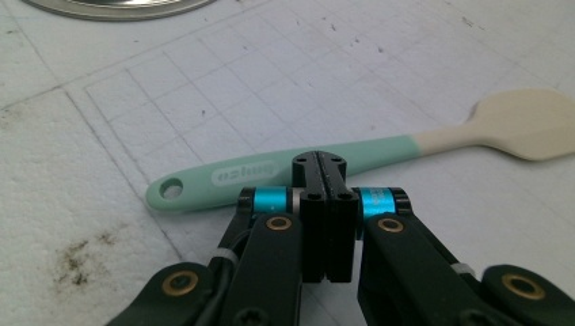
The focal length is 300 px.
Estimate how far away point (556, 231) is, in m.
0.117
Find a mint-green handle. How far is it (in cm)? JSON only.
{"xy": [212, 182], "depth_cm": 10.6}
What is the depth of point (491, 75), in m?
0.164
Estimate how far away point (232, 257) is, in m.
0.065
